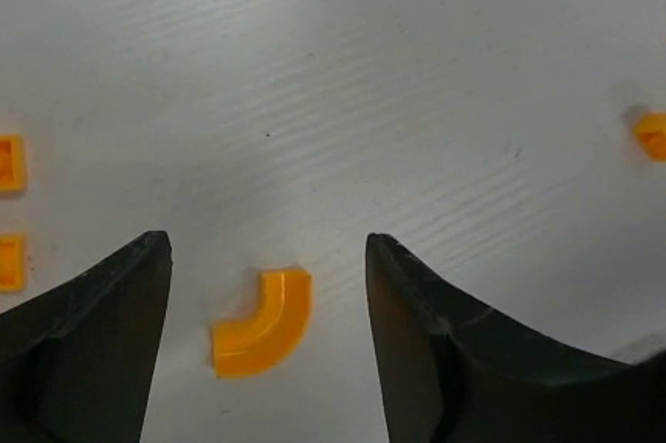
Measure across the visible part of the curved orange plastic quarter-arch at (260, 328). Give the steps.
True size ≈ 4.4 cm
Edges: (217, 375), (310, 276)
Size in the image = √((310 − 217)² + (375 − 276)²) = 136 px
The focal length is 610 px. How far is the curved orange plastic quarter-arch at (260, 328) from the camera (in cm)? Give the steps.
Depth = focal length × true size / size in the image = 610 × 4.4 / 136 = 19.7 cm
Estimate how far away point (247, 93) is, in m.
0.20
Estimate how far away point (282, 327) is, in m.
0.20
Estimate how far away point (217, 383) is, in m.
0.20
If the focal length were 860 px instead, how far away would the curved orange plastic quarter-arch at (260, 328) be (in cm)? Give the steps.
Depth = focal length × true size / size in the image = 860 × 4.4 / 136 = 27.8 cm
